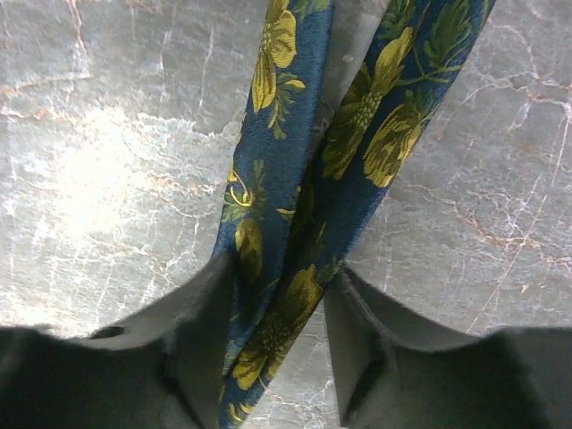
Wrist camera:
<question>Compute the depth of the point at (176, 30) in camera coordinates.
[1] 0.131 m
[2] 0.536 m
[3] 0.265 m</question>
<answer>[1]</answer>
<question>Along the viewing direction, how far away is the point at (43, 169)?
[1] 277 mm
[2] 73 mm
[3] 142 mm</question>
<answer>[3]</answer>
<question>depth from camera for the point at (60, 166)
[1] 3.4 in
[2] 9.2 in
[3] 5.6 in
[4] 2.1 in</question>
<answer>[3]</answer>
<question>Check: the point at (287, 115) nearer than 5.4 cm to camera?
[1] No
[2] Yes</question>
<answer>[1]</answer>
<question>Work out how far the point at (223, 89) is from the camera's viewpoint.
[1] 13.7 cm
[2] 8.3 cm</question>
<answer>[1]</answer>
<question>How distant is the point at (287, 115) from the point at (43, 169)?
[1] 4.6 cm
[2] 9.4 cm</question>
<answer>[2]</answer>
